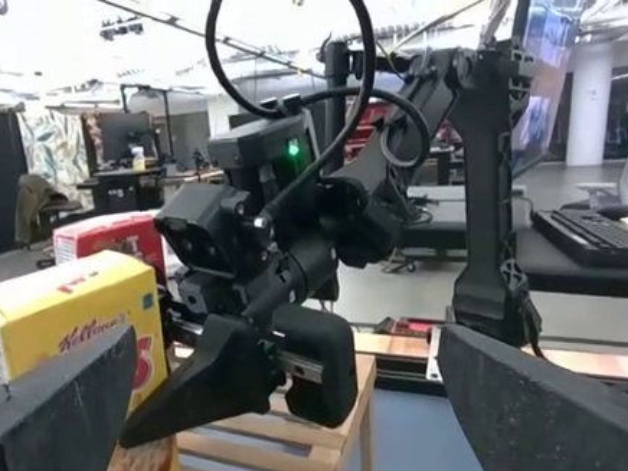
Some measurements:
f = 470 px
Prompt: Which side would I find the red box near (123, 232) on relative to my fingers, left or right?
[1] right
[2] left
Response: 2

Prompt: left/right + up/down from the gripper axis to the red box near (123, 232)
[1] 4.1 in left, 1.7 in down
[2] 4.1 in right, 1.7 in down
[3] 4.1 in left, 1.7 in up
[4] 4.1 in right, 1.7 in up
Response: 1

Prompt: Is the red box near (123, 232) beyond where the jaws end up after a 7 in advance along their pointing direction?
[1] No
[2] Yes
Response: 2

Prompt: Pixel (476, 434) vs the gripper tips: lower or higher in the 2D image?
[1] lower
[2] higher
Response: 1

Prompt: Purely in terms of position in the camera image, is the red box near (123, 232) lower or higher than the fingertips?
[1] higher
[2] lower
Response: 1

